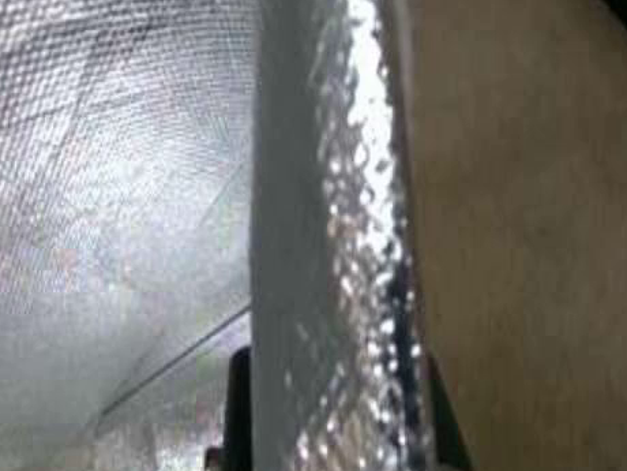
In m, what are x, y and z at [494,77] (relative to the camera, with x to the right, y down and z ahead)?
(0.258, -0.169, 0.989)

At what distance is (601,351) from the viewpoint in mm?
756

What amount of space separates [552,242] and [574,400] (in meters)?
0.171

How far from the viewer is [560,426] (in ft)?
2.296

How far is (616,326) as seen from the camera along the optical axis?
0.774 m

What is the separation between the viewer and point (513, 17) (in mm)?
1061

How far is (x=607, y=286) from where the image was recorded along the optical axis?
2.644 ft

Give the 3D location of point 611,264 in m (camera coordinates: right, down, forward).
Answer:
(0.357, 0.028, 0.821)

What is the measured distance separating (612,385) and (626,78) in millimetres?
413

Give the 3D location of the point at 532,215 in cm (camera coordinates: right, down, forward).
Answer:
(27.3, -1.7, 85.6)

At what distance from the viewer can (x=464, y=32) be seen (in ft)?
3.404

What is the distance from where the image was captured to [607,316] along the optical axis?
78.2 cm

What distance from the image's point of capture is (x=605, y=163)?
911 millimetres

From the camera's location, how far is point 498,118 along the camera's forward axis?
946 mm
